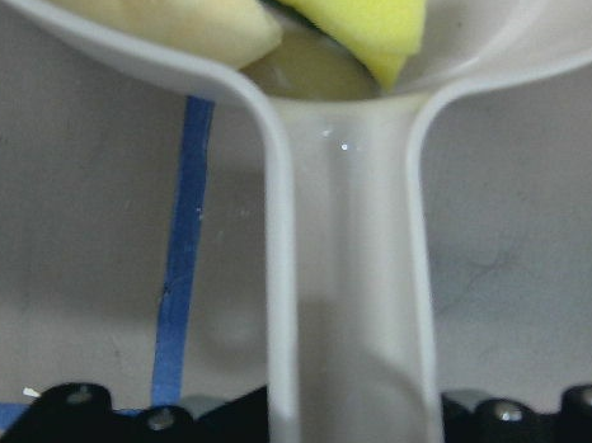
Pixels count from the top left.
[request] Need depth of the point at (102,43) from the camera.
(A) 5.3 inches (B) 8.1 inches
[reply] A
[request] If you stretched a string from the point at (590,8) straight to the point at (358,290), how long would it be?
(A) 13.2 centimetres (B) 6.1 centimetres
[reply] A
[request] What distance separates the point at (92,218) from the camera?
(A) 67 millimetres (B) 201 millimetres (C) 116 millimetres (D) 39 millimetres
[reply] B
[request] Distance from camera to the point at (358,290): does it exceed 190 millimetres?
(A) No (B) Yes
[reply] A
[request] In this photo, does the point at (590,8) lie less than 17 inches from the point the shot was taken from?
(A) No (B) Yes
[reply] B
